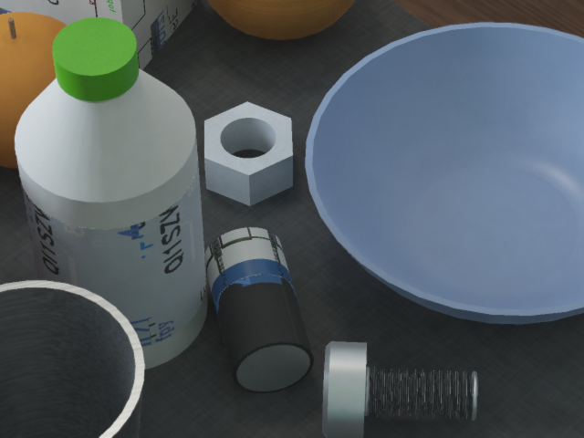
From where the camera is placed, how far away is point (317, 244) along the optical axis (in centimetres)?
78.1

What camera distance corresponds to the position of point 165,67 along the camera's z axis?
0.85 metres

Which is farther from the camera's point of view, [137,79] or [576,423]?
[576,423]

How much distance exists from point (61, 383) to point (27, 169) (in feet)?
0.26

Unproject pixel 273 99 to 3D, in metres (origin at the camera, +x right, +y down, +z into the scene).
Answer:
(-0.009, -0.056, 0.839)

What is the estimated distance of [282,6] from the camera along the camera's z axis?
81.9 cm

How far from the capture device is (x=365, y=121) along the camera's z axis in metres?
0.79

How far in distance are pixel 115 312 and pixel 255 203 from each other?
0.18m

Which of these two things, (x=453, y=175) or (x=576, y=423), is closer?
(x=576, y=423)

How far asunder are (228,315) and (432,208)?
0.383ft

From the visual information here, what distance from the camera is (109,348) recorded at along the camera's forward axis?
64.2cm

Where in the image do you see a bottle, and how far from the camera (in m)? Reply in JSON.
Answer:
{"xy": [116, 187], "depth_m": 0.658}

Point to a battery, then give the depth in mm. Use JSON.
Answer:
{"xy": [257, 310], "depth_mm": 716}

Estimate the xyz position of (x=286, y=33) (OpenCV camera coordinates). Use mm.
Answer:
(-2, -85, 835)

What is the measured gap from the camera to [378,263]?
74.9cm

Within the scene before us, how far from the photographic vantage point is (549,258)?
770 mm

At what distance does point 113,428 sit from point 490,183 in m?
0.26

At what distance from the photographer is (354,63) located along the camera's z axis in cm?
85.4

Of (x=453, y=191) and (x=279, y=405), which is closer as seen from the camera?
(x=279, y=405)
